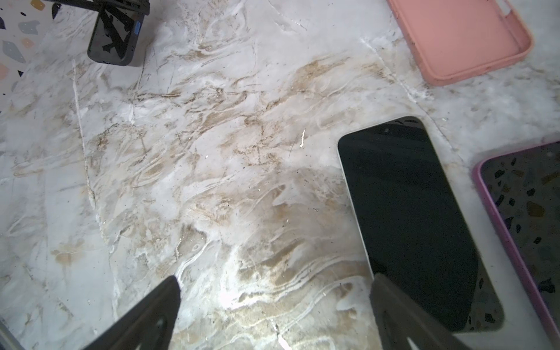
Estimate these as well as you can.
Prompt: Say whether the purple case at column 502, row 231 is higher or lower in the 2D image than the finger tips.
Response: Higher

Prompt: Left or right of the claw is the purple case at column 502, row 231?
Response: Right

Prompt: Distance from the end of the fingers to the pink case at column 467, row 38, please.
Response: 24.3 centimeters

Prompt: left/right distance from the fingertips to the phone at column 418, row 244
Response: Right 10.4 centimeters

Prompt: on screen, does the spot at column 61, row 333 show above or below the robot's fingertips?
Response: Below

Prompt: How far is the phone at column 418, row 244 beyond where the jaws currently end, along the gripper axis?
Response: 4.1 centimeters

